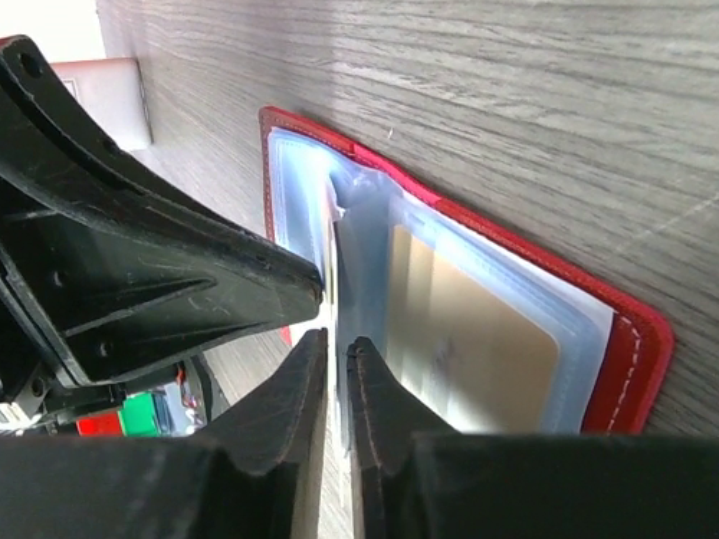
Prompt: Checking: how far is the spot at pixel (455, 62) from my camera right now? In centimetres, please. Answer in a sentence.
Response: It's 12.0 cm away.

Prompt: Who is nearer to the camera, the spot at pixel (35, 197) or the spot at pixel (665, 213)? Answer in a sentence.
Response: The spot at pixel (665, 213) is in front.

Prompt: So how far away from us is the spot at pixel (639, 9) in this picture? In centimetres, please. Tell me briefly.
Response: 8.2 cm or so.

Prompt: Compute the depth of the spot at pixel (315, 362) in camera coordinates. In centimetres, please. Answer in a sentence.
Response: It's about 11.6 cm away.

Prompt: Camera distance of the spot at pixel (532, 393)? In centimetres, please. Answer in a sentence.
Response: The camera is 11.8 cm from the spot at pixel (532, 393).

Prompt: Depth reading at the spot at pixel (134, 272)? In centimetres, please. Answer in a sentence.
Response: The camera is 17.1 cm from the spot at pixel (134, 272).

